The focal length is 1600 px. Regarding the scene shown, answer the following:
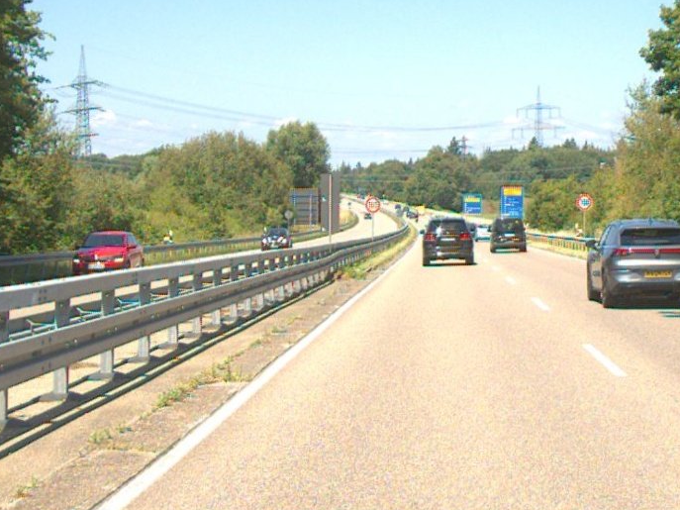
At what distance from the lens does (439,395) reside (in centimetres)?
1436

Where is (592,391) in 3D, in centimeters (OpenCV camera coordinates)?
(231, 119, 1454)

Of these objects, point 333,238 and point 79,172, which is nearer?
point 333,238

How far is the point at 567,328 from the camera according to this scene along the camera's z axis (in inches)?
906

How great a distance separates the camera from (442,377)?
1597 cm

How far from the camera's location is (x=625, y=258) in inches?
1064

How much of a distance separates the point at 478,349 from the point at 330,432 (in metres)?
7.61

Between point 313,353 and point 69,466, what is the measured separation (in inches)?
347

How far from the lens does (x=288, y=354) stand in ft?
62.0

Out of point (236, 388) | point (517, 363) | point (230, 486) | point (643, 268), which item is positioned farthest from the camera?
point (643, 268)

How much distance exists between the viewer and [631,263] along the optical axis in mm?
27058

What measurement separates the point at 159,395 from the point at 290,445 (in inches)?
136

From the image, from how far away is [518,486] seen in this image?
9.37m

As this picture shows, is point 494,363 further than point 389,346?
No

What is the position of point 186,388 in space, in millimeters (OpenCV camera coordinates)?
(-1359, 1134, 14454)

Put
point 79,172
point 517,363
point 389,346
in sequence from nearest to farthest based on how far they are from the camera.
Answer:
point 517,363 → point 389,346 → point 79,172

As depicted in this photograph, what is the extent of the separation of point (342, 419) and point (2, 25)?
32.4 meters

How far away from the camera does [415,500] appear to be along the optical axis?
8814 millimetres

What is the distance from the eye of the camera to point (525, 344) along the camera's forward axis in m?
20.1

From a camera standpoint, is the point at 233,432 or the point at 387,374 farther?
the point at 387,374

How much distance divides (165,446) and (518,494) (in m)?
3.09

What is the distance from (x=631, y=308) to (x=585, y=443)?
54.9 feet

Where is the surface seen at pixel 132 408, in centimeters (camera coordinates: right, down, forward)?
(-171, 121, 1350)
